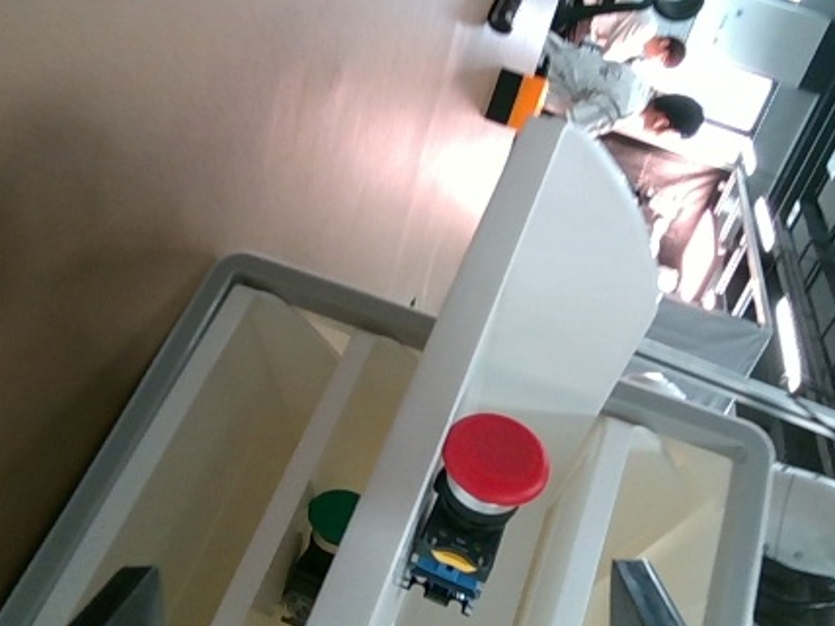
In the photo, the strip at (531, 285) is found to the right of the gripper.
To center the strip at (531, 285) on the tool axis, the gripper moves 0.043 m to the right and 0.055 m up.
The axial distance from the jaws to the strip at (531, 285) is 0.114 m.
